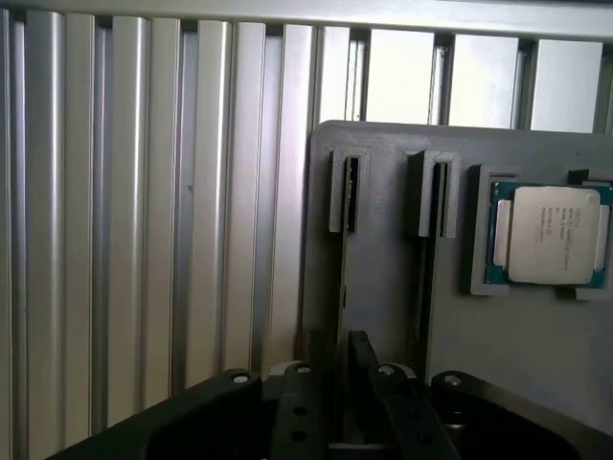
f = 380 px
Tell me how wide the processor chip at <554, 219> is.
3.8 cm
